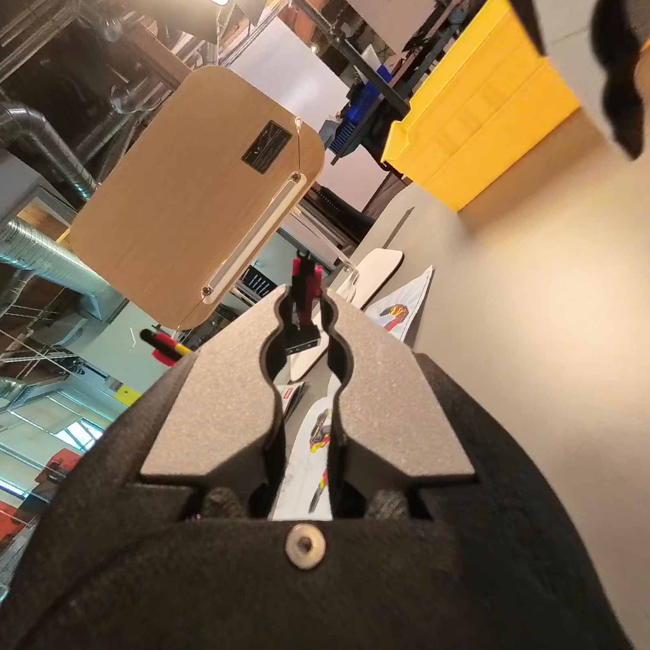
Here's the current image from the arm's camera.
<question>What distance separates the spot at pixel <604, 192> from the camera in feet? Tell me briefly.</question>
<answer>I'd estimate 0.7 ft.</answer>
<question>What distance separates the spot at pixel <37, 82> from the camera in feet? Tell me briefly.</question>
<answer>I'd estimate 8.3 ft.</answer>
<question>What distance separates the spot at pixel <45, 156> from the camera in feet? Tell me briefly.</question>
<answer>I'd estimate 7.9 ft.</answer>
<question>What distance separates the spot at pixel <344, 209> from the camera in feet? Tell me briefly.</question>
<answer>I'd estimate 9.9 ft.</answer>
<question>What distance separates the spot at pixel <267, 219> from the camera in feet? Tell me briefly.</question>
<answer>I'd estimate 1.4 ft.</answer>
<question>What distance separates the spot at pixel <360, 362> from the camera in feet? Tell me briefly.</question>
<answer>I'd estimate 0.3 ft.</answer>
<question>Tell me if the spot at pixel <150, 80> is beyond 5 ft from the camera. (yes/no)</question>
<answer>Yes</answer>
